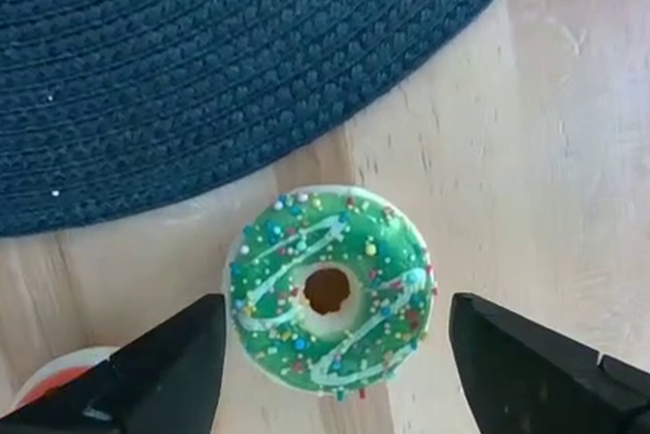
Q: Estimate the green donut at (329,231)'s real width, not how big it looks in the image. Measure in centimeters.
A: 4.5
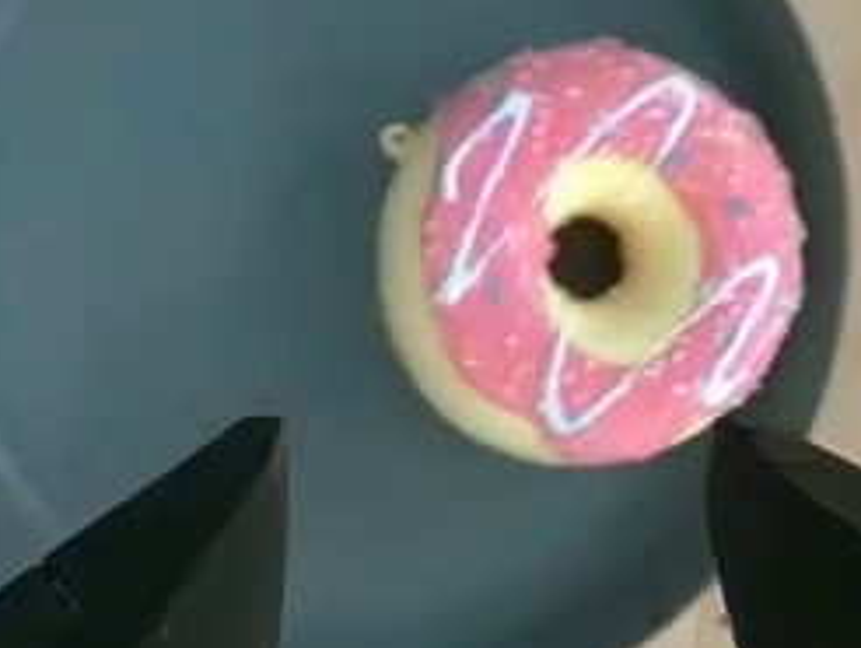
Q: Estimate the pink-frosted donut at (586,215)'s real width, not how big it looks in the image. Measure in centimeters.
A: 8.2
